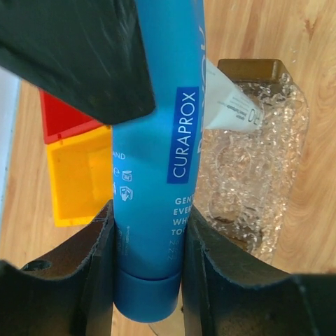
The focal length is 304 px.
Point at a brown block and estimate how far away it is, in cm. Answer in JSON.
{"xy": [250, 69], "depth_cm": 27.6}
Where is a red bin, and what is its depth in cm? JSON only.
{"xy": [65, 115], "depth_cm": 46.7}
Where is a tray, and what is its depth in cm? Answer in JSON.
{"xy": [253, 175], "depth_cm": 35.1}
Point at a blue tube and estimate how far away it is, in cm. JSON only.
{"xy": [153, 140], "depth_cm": 9.4}
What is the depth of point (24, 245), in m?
0.601
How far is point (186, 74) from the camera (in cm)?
8.8
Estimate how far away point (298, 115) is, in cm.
32.6
